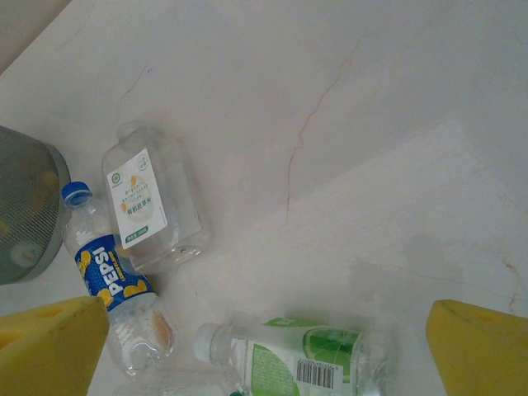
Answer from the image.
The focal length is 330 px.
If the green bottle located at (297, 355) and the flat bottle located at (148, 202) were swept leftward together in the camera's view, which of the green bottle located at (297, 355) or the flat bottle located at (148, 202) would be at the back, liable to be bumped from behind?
The green bottle.
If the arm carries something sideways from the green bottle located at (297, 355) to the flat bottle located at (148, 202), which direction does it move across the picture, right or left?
Left.
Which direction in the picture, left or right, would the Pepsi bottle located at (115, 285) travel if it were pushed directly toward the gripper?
Right.
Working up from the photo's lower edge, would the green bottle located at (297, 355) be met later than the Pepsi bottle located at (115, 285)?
No.
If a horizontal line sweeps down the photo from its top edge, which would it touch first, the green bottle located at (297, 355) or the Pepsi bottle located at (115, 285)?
The Pepsi bottle.
